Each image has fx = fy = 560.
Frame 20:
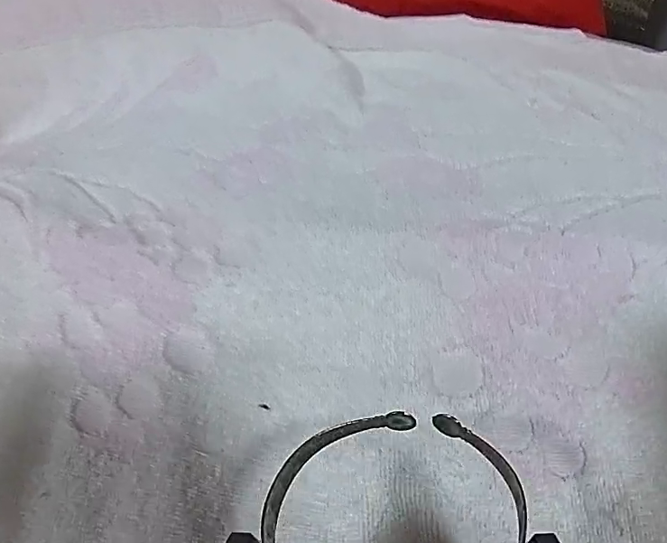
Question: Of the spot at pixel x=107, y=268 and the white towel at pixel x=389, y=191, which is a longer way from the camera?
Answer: the white towel at pixel x=389, y=191

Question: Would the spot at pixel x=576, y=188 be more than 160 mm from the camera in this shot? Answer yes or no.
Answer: yes

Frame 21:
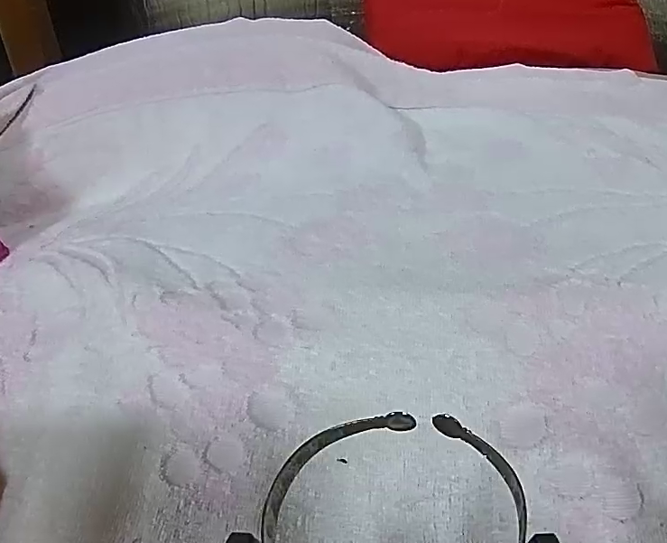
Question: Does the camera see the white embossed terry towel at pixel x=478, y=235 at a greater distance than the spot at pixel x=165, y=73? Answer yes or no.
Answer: no

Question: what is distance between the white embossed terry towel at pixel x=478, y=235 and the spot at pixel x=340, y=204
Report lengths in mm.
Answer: 91 mm

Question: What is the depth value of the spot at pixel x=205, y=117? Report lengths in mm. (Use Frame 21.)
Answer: 474 mm

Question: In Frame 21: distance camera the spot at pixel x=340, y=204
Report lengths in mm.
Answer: 341 mm

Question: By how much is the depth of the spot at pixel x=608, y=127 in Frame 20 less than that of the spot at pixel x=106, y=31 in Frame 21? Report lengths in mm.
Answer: 515 mm

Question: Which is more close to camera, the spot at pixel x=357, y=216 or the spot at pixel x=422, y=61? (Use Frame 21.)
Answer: the spot at pixel x=357, y=216

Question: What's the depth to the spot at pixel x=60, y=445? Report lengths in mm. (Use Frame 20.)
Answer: 172 mm

